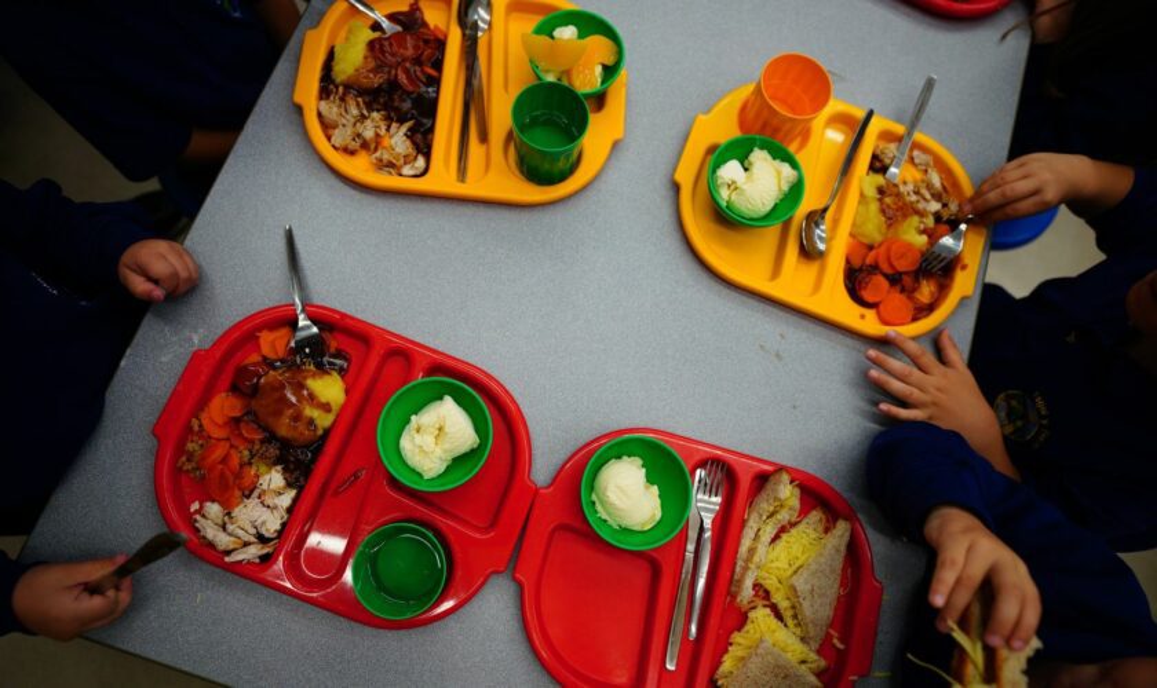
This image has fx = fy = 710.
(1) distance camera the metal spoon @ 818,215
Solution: 828 millimetres
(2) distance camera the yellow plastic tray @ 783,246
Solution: 848 millimetres
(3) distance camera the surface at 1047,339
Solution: 925 millimetres
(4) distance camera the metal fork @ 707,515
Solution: 736 millimetres
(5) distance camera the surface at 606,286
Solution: 811 millimetres
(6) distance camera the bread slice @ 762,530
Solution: 736 millimetres
